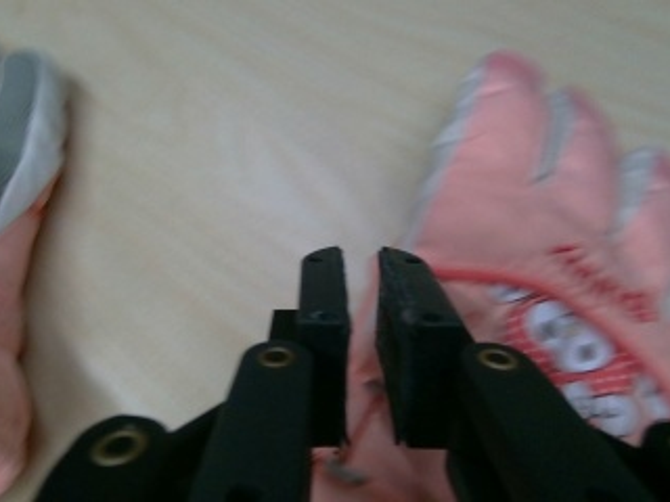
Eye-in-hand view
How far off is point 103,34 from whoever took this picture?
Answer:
23.1 cm
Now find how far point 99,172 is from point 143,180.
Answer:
2.2 cm
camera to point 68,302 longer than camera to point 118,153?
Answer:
No
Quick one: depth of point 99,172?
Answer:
19.4 cm
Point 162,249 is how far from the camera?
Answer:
17.7 cm
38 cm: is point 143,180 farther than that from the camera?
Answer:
No
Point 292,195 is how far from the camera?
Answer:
18.6 cm
